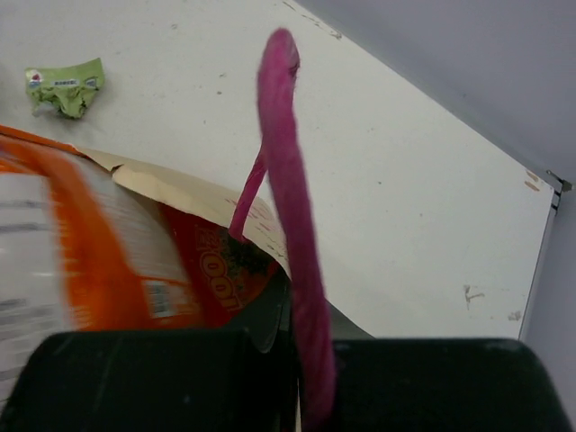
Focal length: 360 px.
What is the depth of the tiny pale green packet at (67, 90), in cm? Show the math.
True size ≈ 7.7 cm
Edges: (30, 96), (103, 86)
Size in pixels = √((103 - 30)² + (96 - 86)²) = 74 px
Depth = focal length × true size / size in pixels = 360 × 7.7 / 74 = 37.5 cm
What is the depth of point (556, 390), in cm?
46.9
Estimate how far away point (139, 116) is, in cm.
41.9
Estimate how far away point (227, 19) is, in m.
0.489
